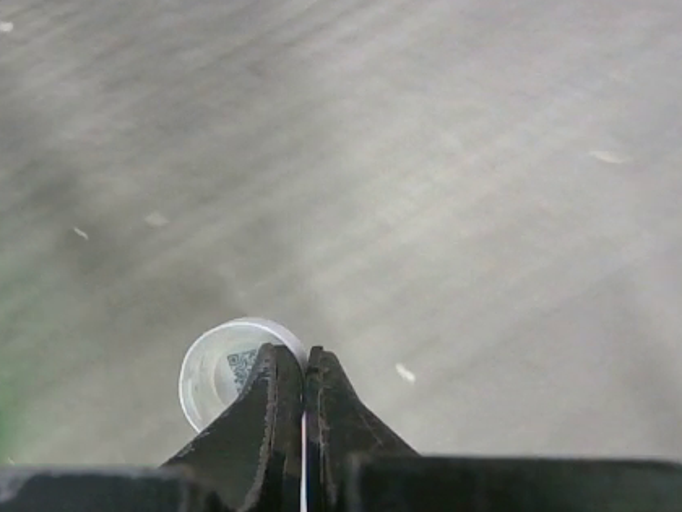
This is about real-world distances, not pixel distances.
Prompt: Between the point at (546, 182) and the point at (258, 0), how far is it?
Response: about 4.1 inches

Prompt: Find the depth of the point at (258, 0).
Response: about 7.1 inches

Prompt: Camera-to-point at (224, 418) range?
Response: about 3.8 inches

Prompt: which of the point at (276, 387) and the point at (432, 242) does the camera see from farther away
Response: the point at (432, 242)

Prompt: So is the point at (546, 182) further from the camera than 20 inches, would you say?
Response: no

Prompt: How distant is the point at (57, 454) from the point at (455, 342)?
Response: about 5.1 inches

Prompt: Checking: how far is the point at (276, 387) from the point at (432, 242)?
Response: about 3.9 inches

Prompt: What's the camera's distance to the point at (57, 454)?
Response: about 7.4 inches

